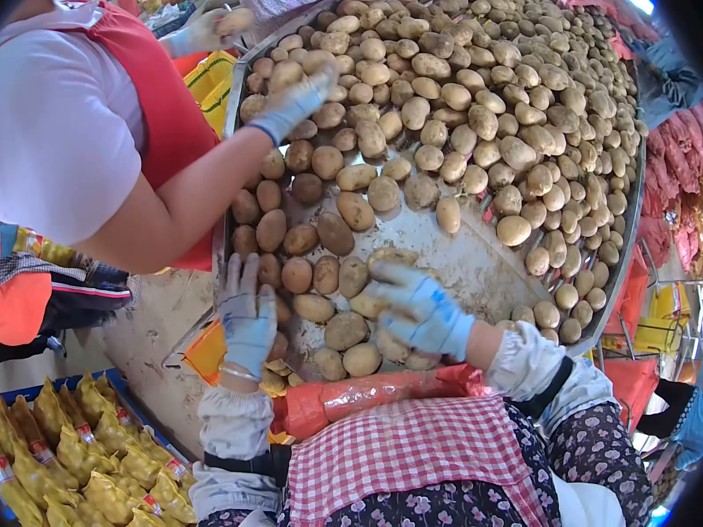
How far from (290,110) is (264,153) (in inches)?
2.69

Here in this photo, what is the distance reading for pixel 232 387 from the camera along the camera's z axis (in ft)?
0.984

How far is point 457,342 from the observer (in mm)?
300

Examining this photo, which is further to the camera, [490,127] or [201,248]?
[201,248]

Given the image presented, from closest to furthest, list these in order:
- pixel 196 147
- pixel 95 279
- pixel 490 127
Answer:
pixel 196 147
pixel 490 127
pixel 95 279

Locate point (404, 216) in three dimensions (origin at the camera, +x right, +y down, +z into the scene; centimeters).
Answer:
(9.4, -8.2, 46.4)

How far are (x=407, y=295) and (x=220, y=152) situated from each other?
0.278 m

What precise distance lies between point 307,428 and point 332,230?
1.020 feet

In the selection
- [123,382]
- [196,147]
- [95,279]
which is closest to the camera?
[196,147]

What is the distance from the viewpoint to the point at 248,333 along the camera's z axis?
0.329 metres

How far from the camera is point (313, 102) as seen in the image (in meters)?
0.327

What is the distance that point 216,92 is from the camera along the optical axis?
551mm

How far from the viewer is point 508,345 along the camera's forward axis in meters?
0.276

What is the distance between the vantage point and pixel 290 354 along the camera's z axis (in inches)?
17.82

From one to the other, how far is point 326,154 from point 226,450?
0.466 metres

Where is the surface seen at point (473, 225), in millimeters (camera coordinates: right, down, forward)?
(224, -70, 457)

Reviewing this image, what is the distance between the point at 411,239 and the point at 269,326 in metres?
0.274

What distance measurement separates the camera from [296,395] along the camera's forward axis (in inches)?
14.90

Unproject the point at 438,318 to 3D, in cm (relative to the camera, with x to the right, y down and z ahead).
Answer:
(10.3, 6.4, 30.4)

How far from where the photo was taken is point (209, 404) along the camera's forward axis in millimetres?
282

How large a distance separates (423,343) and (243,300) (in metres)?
0.243

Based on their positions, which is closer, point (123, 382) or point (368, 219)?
point (368, 219)

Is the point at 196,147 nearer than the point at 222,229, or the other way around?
the point at 196,147
